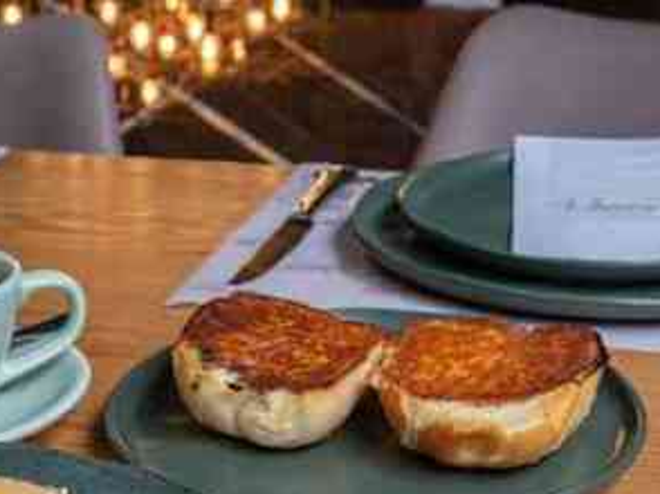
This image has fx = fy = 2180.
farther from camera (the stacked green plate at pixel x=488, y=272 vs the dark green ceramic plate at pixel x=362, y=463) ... The stacked green plate.
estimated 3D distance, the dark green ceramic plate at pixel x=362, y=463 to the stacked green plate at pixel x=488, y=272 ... 0.228 m.
